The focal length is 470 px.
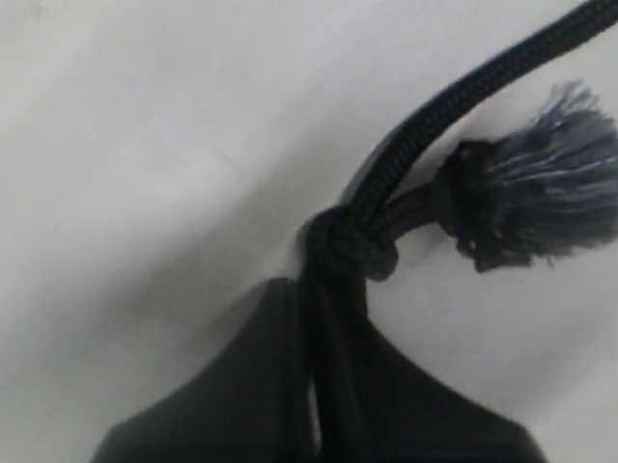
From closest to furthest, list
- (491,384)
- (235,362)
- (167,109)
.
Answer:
1. (235,362)
2. (167,109)
3. (491,384)

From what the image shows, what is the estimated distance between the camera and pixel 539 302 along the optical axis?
0.123 metres

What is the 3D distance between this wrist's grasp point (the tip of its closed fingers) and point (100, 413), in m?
0.058

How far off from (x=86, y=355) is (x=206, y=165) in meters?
0.057

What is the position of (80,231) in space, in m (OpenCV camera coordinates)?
(-0.053, 0.005, 0.111)

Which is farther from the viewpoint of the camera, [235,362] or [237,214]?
[237,214]

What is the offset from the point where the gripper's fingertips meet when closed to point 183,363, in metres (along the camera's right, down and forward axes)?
(-0.033, 0.007, 0.001)

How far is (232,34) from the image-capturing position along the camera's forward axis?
10.3 centimetres

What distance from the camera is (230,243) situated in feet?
0.374

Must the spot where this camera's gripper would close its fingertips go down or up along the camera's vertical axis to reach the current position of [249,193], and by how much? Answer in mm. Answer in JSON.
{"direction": "up", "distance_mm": 36}

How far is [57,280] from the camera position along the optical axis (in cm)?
11.4

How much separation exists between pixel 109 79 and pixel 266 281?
5.8 centimetres

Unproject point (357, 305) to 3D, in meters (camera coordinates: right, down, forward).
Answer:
(0.012, 0.023, 0.114)

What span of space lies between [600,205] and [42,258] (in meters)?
0.130

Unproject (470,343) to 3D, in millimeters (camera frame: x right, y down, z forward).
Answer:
(43, 35, 124)

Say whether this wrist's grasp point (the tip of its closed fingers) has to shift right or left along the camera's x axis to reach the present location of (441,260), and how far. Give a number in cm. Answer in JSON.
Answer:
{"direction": "right", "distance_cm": 3.2}

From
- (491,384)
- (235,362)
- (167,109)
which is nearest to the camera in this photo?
(235,362)

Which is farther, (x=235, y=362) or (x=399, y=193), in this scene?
(x=399, y=193)

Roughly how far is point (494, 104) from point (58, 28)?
0.097 metres

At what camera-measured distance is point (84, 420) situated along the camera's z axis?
0.403 ft

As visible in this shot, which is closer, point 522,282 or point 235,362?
point 235,362

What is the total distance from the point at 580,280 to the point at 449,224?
1.58 inches

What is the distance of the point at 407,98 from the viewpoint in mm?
108

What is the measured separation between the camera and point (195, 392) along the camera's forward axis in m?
0.067

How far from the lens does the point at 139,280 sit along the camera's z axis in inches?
4.52

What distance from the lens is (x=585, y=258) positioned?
120 millimetres

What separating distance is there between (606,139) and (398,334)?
67 millimetres
